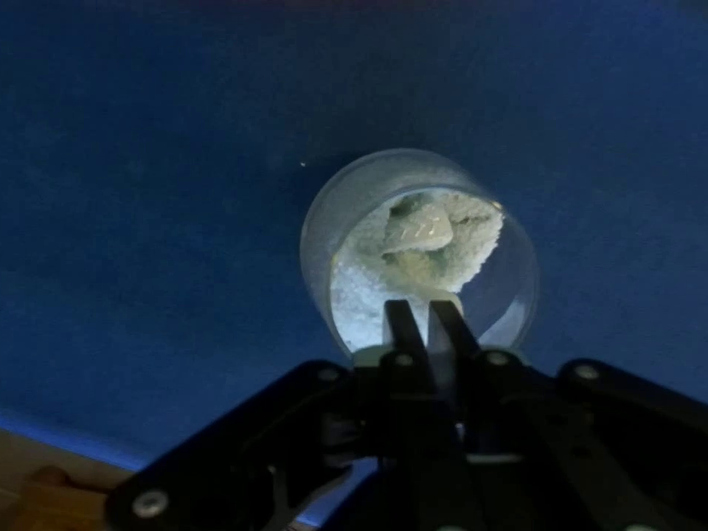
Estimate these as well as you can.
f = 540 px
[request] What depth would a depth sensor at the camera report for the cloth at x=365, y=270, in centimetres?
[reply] Roughly 18.2 cm.
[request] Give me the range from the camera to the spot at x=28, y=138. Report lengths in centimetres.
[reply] Somewhere near 26.0 cm.
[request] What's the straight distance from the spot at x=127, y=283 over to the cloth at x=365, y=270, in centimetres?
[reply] approx 15.9 cm
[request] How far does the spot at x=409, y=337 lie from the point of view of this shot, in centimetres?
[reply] Estimated at 14.2 cm.
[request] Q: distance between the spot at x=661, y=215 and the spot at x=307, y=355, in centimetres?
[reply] roughly 19.6 cm
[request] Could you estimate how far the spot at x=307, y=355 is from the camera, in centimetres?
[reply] Around 29.6 cm.
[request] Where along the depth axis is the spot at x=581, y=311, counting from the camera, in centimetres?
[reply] 29.7 cm or so.
